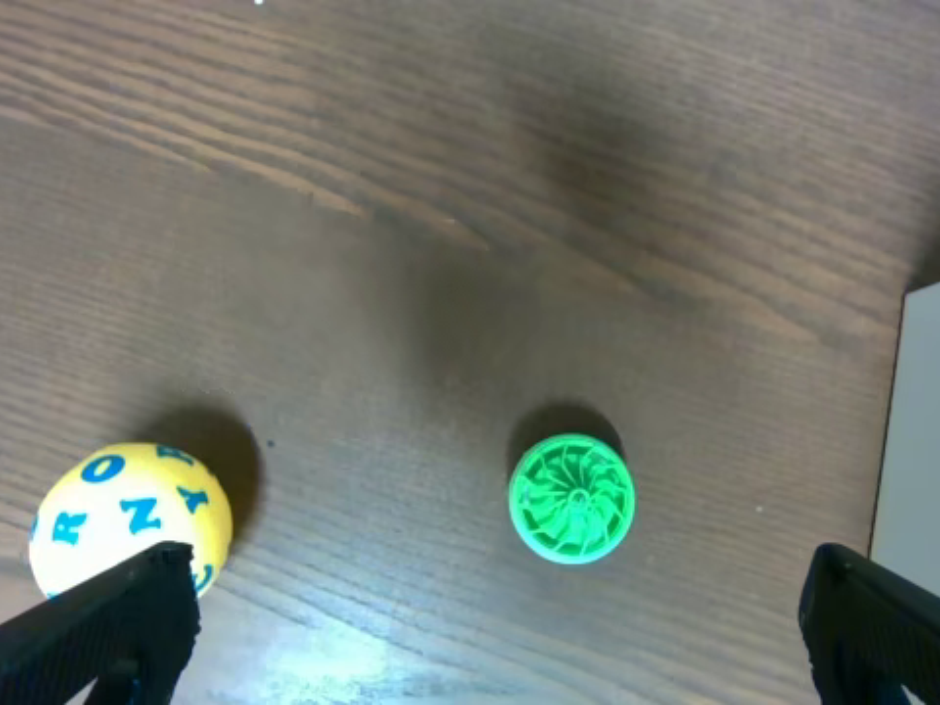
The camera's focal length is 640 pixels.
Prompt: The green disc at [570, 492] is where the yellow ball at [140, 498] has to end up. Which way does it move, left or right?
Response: Right

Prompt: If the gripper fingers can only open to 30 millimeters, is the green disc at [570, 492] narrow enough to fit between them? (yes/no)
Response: No

